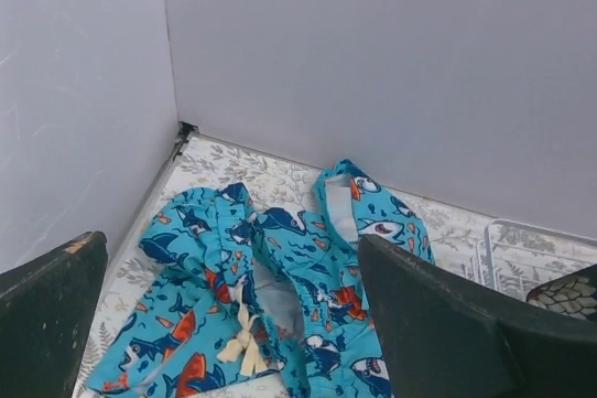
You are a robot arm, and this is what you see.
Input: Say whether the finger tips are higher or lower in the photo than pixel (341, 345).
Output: higher
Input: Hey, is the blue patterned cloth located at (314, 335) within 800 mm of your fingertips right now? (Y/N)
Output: Y
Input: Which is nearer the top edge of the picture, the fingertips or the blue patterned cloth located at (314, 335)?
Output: the fingertips
